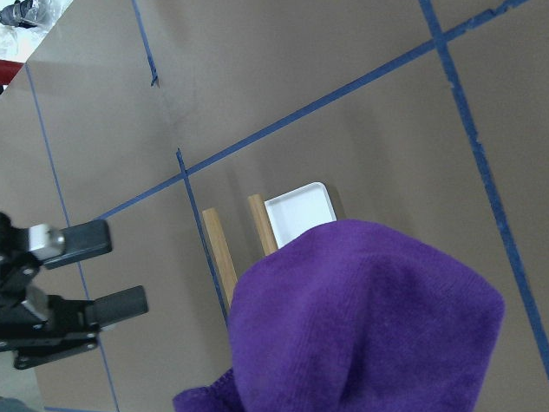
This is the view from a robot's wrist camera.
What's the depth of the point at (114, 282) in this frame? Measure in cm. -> 79.8 centimeters
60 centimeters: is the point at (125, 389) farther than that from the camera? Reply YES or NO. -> YES
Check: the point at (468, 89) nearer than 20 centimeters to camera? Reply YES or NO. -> NO
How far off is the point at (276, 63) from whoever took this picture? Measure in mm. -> 503 millimeters
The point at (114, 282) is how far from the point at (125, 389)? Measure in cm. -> 22.9 centimeters
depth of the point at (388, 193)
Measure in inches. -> 17.2 inches
